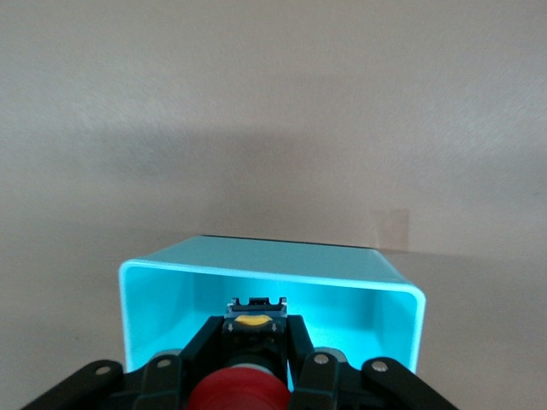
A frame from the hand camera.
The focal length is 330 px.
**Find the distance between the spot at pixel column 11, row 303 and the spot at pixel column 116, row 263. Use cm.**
10.3

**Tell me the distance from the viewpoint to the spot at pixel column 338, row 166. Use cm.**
20.5

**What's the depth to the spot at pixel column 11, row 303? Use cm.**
26.3

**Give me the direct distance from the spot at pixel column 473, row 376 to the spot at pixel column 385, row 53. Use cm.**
21.6

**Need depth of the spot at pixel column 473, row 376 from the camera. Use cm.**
22.1

